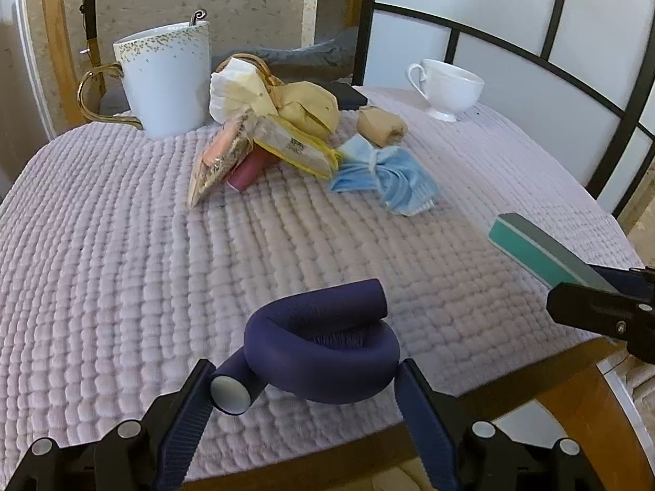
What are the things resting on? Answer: They are on a table covered with a pale, quilted cloth.
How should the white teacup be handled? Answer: Gently, keeping it upright.
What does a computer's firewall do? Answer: Filters network traffic.
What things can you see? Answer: I can see a large mug with a gold handle, a small white cup, a bundled blue face mask, crumpled wads, wrappers, a green and grey block, and a bent purple tube.
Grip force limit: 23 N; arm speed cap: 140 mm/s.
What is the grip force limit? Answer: The grip force limit is 23 N.
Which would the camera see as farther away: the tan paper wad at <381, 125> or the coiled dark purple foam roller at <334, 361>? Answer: the tan paper wad
